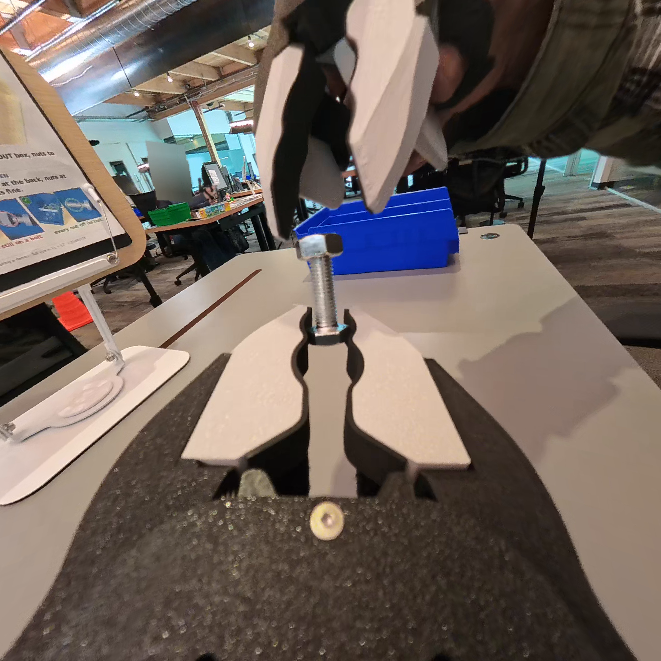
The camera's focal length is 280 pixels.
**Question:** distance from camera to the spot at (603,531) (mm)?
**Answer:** 159

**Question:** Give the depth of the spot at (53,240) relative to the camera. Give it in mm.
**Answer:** 301

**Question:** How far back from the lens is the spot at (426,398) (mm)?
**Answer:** 79

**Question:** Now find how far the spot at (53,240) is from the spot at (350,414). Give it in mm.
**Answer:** 399

